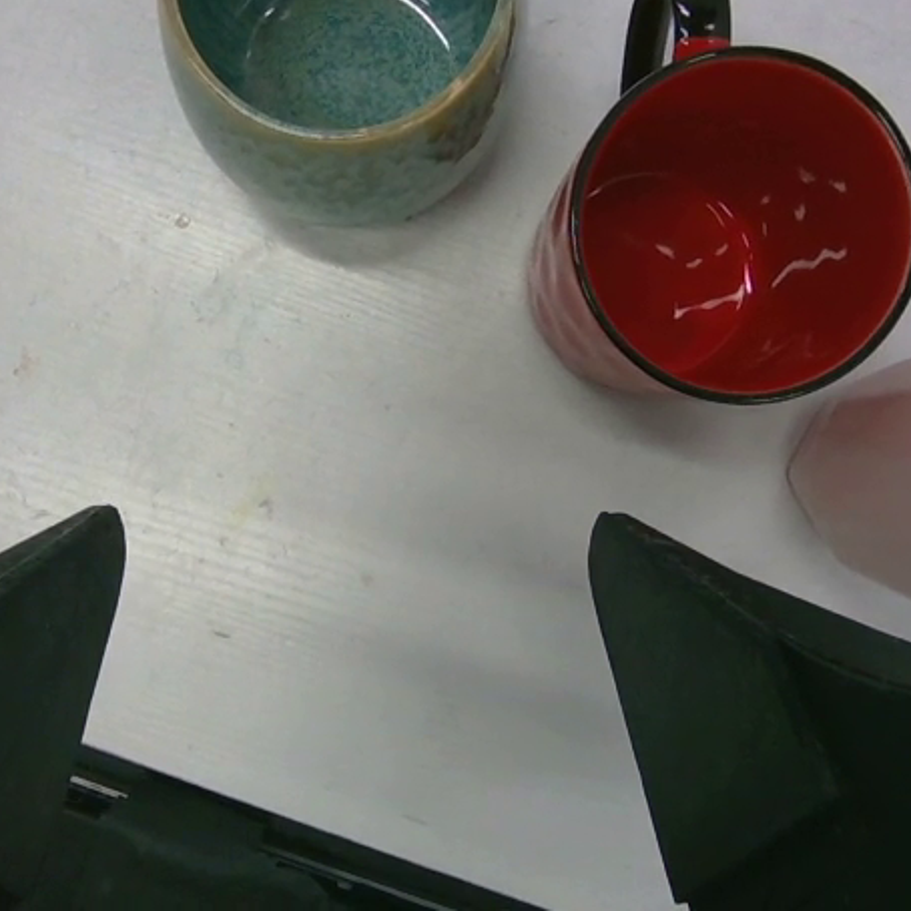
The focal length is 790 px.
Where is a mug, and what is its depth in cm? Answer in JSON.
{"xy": [729, 249], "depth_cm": 27.1}
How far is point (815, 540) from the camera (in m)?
0.28
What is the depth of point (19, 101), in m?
0.28
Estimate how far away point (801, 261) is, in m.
0.24
